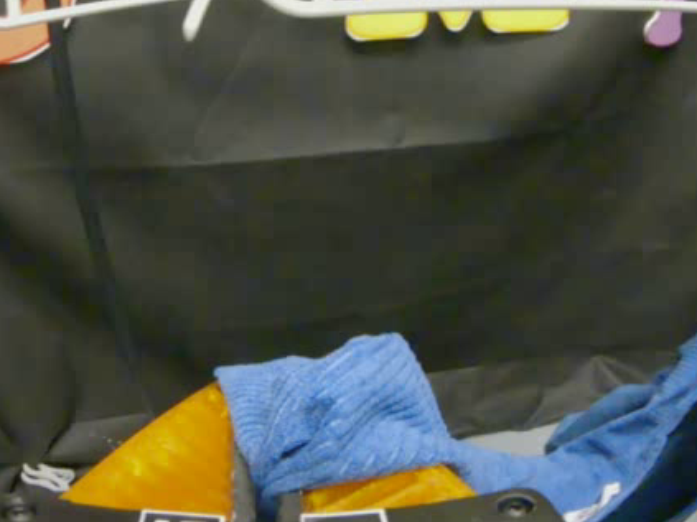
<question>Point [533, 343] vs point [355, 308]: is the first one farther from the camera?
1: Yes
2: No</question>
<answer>1</answer>
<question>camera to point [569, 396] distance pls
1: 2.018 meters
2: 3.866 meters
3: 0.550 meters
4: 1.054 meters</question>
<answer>4</answer>
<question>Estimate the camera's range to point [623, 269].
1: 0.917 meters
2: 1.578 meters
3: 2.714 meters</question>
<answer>1</answer>
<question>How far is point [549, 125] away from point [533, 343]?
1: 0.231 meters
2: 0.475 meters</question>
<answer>2</answer>
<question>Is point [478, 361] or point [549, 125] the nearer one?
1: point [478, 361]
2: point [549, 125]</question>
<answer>2</answer>
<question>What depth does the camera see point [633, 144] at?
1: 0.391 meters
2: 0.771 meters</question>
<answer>2</answer>
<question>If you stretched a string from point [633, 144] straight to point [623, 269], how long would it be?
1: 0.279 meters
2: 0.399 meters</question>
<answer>1</answer>
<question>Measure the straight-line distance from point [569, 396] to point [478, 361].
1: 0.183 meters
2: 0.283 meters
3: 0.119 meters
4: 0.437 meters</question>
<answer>2</answer>
